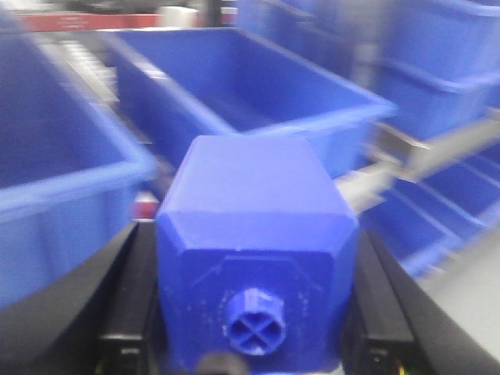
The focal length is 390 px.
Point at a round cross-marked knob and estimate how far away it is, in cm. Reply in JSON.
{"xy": [255, 330], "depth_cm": 8.2}
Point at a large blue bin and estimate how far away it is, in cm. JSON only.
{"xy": [216, 81], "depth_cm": 102.4}
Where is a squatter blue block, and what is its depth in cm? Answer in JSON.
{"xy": [258, 228], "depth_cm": 8.2}
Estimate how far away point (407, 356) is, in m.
0.07
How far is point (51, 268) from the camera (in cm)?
42.3
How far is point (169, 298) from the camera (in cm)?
8.5
